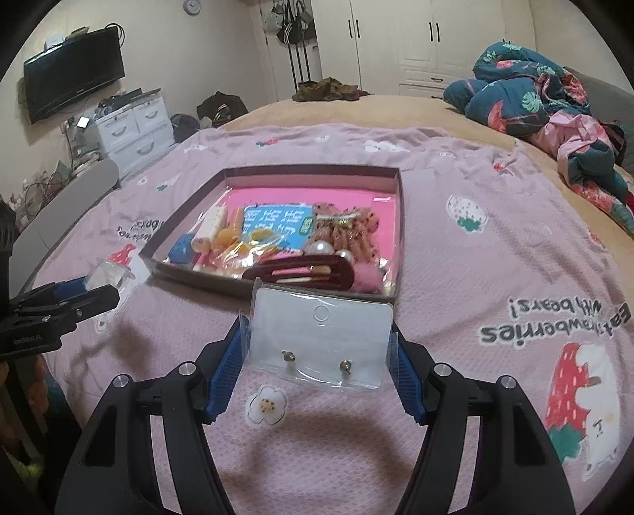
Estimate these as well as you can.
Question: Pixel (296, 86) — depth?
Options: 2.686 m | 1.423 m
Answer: 2.686 m

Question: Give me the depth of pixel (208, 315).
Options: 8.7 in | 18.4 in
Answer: 8.7 in

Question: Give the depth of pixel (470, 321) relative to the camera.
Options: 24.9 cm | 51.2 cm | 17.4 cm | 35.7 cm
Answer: 17.4 cm

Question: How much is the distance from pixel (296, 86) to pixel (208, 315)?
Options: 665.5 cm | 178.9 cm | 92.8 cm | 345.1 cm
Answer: 345.1 cm

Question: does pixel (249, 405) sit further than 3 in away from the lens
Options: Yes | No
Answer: Yes

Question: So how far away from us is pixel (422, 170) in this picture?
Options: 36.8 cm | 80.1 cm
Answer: 36.8 cm

